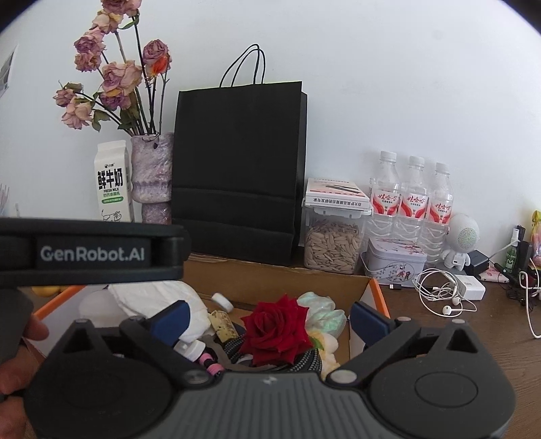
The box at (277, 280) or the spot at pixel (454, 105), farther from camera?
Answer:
The spot at pixel (454, 105).
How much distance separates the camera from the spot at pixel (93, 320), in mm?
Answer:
169 millimeters.
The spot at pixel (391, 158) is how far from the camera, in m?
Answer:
0.431 meters.
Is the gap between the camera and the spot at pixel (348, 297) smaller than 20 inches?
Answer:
Yes.
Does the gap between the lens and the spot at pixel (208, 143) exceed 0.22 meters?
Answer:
Yes.
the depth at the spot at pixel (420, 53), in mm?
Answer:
352 millimeters.
